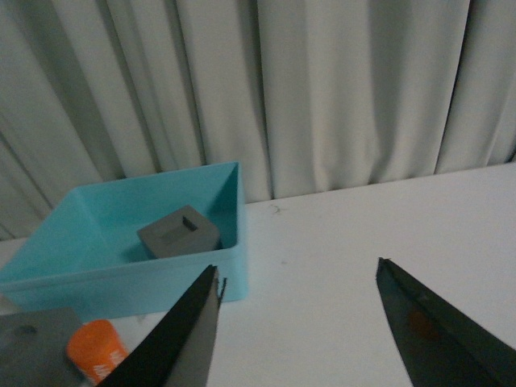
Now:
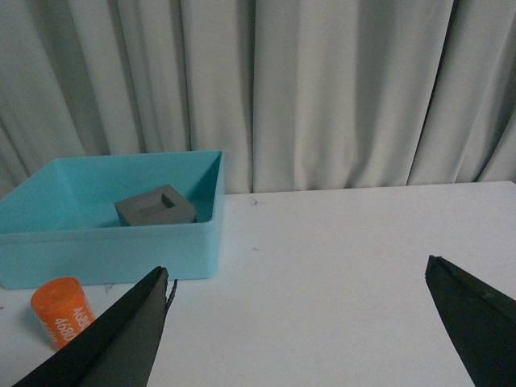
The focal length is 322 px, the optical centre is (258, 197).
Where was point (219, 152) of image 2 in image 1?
[236, 163]
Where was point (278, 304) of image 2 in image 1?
[315, 323]
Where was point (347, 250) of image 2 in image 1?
[380, 255]
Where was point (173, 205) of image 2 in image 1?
[196, 228]
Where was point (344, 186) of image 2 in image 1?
[368, 182]
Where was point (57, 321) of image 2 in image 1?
[95, 367]
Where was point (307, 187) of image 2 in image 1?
[329, 187]
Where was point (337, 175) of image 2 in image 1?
[360, 171]
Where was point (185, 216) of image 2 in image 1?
[209, 239]
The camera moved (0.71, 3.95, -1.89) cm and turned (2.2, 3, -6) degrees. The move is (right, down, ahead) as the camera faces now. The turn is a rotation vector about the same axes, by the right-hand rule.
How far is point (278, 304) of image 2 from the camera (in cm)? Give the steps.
Same point in image 1: (315, 323)
Lens distortion: small
With the camera's turn undone = (315, 323) rotated by (-2.2, -3, 6) degrees = (284, 341)
Parallax in y = 341 - 304 = 37 px
Pixels from centre = 341 - 197 = 144 px
Depth = (focal length * move down - pixels from centre * move ahead) / parallax = (322 * 3.95 - 144 * (-1.89)) / 37 = (1271.9 - (-272.16)) / 37 = 1544.06 / 37 = 41.7 cm
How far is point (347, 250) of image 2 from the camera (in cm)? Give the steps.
Same point in image 1: (380, 255)
Lens distortion: small
With the camera's turn undone = (380, 255) rotated by (-2.2, -3, 6) degrees = (355, 278)
Parallax in y = 278 - 250 = 28 px
Pixels from centre = 278 - 197 = 81 px
Depth = (focal length * move down - pixels from centre * move ahead) / parallax = (322 * 3.95 - 81 * (-1.89)) / 28 = (1271.9 - (-153.09)) / 28 = 1424.99 / 28 = 50.9 cm
